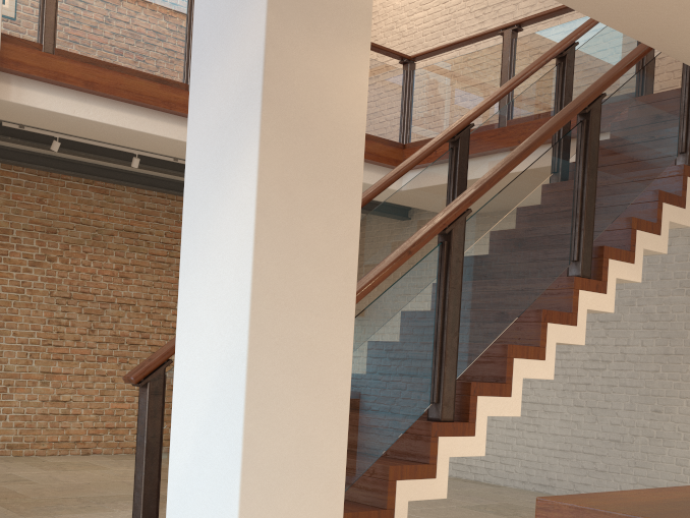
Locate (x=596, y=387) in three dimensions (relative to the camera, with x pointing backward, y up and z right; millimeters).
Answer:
(-8480, -1220, 2377)

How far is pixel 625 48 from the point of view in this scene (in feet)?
22.3

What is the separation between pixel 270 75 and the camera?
2891mm

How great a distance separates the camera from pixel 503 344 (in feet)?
14.3

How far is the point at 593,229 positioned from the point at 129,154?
4.86 metres

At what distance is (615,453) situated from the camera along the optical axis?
8231mm

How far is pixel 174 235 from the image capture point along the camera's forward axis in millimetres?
10369

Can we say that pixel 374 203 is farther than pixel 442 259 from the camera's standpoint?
Yes

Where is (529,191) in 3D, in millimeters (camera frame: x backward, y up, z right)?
(-4547, 321, 909)

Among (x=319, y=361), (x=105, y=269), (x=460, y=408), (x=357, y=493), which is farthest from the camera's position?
(x=105, y=269)

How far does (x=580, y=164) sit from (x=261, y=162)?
8.15ft

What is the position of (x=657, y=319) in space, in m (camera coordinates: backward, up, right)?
(-8.13, -0.55, 2.79)

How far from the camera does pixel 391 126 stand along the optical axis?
8692 mm

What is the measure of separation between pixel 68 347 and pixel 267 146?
7.20 metres

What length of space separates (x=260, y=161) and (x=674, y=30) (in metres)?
2.66

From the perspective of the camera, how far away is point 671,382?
7945mm

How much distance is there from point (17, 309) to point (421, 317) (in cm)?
630

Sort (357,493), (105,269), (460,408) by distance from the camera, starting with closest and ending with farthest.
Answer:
(357,493)
(460,408)
(105,269)

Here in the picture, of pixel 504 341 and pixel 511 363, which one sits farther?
pixel 504 341

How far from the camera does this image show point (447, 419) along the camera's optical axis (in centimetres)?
403

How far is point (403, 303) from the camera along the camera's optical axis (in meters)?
3.93

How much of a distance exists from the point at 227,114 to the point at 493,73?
17.9 feet
